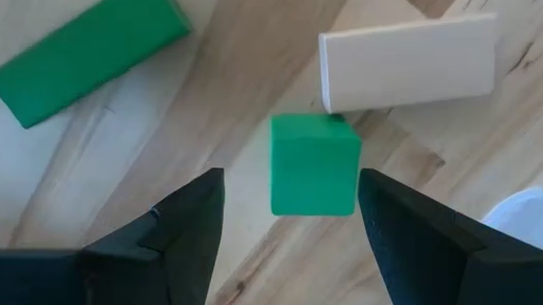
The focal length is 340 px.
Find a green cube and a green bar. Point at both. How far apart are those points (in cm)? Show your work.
Green cube: at (314, 162), depth ≈ 11.5 cm
Green bar: at (88, 47), depth ≈ 11.9 cm
Offset in the image plane ≈ 8.9 cm
Depth offset = 11.9 - 11.5 = 0.4 cm
Distance = sqrt(offset in the image plane^2 + depth offset^2) = sqrt(8.9^2 + 0.4^2) = 8.9 cm
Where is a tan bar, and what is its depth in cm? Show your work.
Position in the image: (408, 60)
Edge pixels: (321, 74), (494, 52)
Size in pixels = sqrt((494 - 321)^2 + (74 - 52)^2) = 174 px
Real size ≈ 6.4 cm
Depth = focal length * real size / size in pixels = 340 * 6.4 / 174 = 12.5 cm
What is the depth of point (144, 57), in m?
0.121
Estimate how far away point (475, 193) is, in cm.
15.2
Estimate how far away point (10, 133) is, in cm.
14.4
